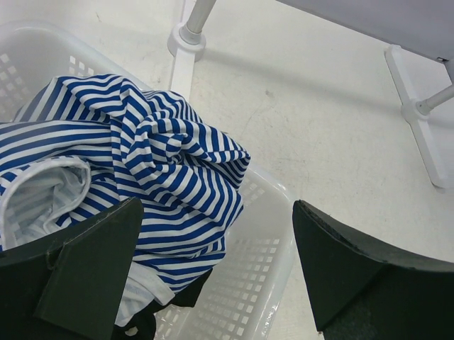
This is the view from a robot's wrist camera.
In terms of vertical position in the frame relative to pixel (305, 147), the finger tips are further down.
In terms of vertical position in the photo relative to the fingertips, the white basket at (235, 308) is further down.
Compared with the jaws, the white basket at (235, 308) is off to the right.
